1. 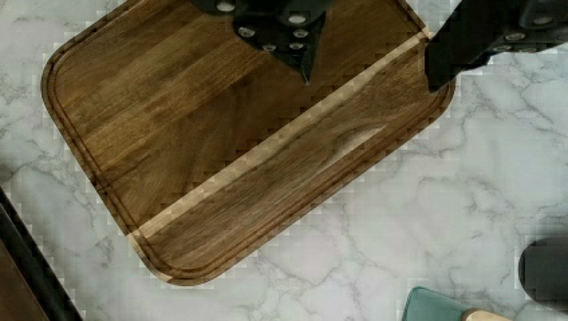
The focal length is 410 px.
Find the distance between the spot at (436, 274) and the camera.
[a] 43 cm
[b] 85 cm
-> [a] 43 cm
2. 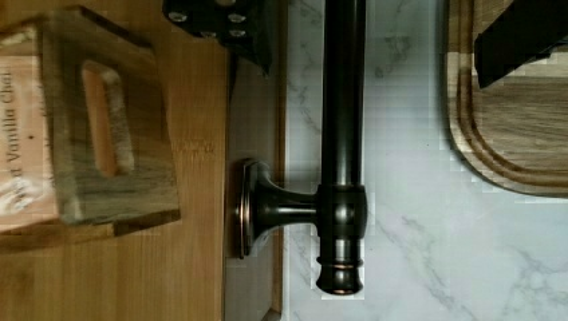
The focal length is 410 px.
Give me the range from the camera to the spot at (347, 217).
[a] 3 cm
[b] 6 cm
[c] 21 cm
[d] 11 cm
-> [c] 21 cm
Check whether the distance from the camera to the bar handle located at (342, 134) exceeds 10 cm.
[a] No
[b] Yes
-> [b] Yes
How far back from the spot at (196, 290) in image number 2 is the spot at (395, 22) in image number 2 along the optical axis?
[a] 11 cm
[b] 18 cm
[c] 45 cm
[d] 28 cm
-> [a] 11 cm
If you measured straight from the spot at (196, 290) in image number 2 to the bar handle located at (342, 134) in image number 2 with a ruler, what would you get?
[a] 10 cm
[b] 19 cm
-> [a] 10 cm
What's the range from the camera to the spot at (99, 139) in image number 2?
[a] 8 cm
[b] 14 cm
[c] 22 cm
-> [b] 14 cm
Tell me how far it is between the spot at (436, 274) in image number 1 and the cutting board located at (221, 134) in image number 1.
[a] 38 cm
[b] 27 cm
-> [b] 27 cm
